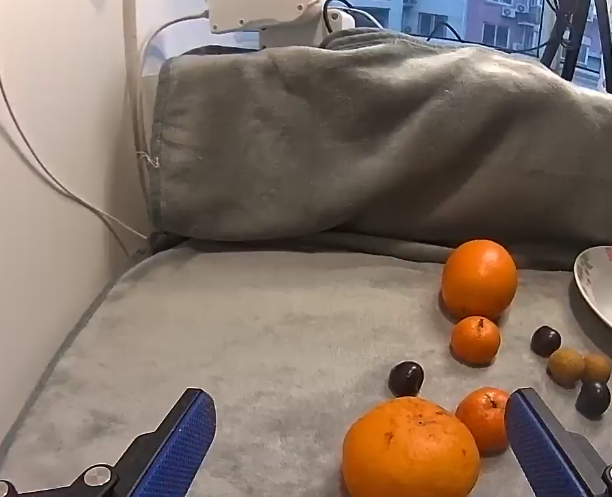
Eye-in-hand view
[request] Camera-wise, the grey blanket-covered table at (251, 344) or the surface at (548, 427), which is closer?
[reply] The surface at (548, 427).
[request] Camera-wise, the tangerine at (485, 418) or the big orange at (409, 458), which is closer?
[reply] The big orange.
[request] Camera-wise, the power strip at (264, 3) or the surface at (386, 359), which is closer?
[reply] The surface at (386, 359).
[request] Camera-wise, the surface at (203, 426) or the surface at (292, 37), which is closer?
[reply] The surface at (203, 426).
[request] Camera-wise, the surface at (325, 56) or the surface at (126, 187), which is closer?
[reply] The surface at (325, 56).
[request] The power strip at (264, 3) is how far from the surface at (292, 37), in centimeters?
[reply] 4.6 cm.
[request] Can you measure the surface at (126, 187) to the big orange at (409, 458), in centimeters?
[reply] 37.7 cm.
